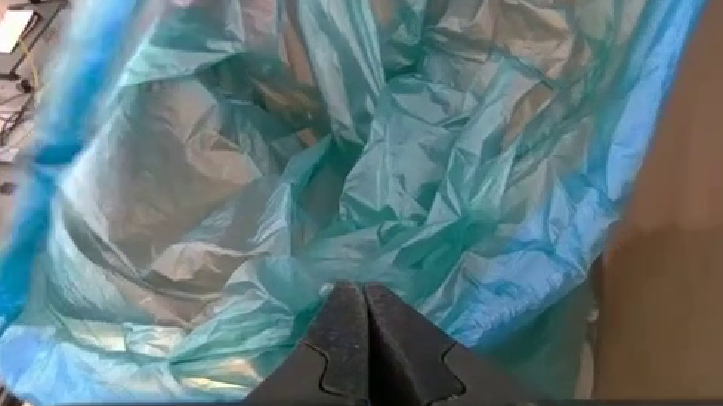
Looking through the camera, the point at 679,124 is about 35.8 cm away.
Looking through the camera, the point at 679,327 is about 29.4 cm away.
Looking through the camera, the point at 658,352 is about 29.0 cm away.
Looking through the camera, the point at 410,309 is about 8.7 cm away.
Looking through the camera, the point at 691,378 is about 27.9 cm away.
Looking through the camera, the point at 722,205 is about 32.1 cm away.
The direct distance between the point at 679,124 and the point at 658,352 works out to 16.6 cm.
